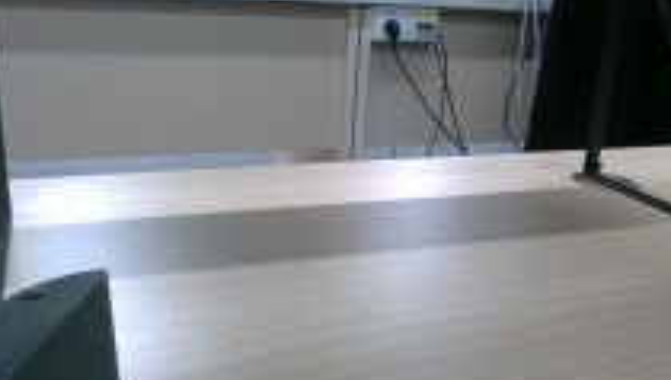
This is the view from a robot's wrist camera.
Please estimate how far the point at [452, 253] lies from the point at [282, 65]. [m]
around 1.149 meters
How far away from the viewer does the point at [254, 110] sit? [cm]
around 147.7 centimeters
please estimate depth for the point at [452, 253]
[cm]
around 37.1 centimeters
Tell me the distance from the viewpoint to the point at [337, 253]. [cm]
around 36.1 centimeters
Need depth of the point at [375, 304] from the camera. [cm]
around 30.8 centimeters
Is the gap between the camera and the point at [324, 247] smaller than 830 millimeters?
yes
